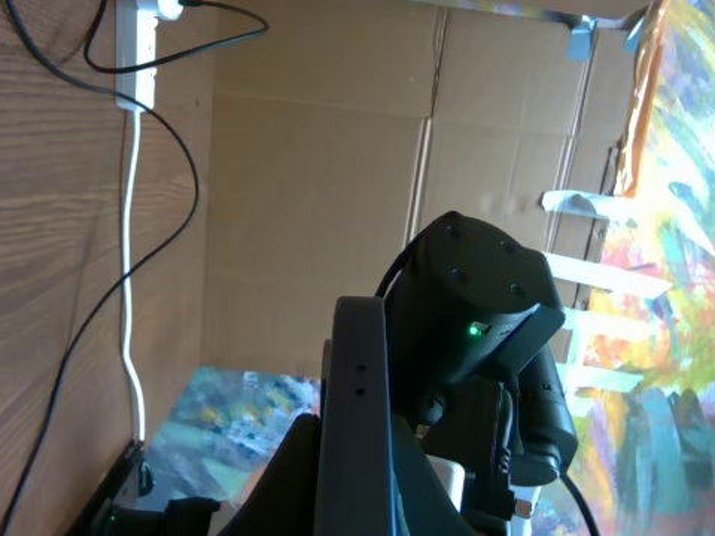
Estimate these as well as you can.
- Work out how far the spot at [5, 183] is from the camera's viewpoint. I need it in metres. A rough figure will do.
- 0.35m
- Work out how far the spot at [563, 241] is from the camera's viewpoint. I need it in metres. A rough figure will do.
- 1.08m
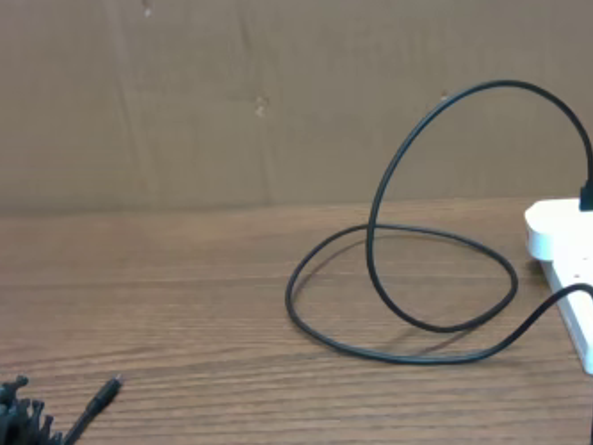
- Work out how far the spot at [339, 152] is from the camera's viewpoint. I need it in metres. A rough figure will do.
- 0.62m
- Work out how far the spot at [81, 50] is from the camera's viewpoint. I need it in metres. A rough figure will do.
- 0.63m
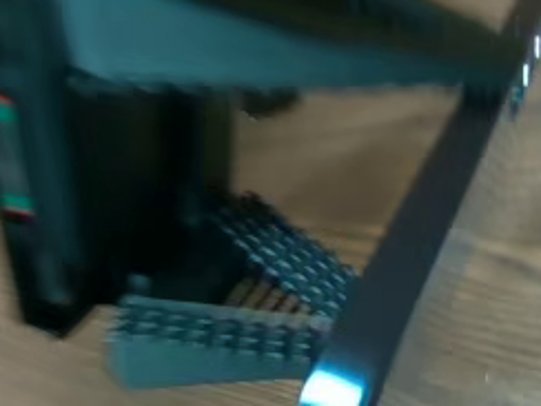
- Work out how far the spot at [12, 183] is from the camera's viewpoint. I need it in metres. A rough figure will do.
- 0.16m
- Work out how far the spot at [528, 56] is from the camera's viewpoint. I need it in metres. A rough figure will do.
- 0.14m
